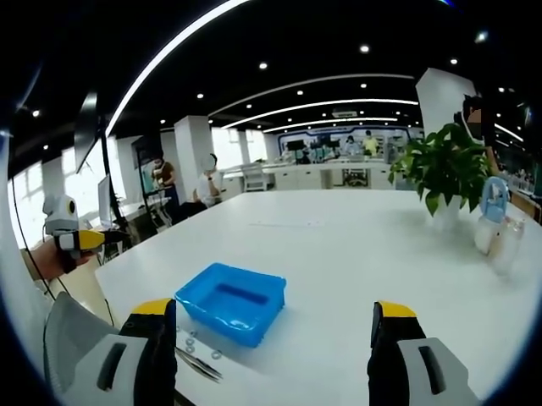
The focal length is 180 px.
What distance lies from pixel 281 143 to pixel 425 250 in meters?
6.14

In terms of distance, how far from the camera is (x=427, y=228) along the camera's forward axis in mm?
422

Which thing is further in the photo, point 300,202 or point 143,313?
point 300,202

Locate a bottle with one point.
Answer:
(491, 211)

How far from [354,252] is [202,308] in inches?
14.33

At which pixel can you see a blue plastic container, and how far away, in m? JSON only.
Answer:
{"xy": [231, 301], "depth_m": 0.306}

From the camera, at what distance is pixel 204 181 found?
2247 millimetres

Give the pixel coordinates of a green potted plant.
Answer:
[440,173]

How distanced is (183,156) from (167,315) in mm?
4407

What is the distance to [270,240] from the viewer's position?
1.783 ft

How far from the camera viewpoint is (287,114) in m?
5.10

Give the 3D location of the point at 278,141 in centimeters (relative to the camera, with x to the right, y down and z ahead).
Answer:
(16.3, -255.9, 574.0)

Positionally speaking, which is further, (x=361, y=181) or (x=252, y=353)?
(x=361, y=181)

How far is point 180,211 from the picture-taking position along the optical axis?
7.194 feet

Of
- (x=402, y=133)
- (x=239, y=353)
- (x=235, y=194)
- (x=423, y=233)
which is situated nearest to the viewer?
(x=239, y=353)

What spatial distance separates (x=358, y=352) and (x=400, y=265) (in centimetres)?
23.5

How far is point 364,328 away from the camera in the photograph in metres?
0.20

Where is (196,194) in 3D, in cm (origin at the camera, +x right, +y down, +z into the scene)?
(-106.1, -30.9, 228.9)

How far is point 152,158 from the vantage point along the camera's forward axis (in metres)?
1.53

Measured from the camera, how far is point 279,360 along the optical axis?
183mm
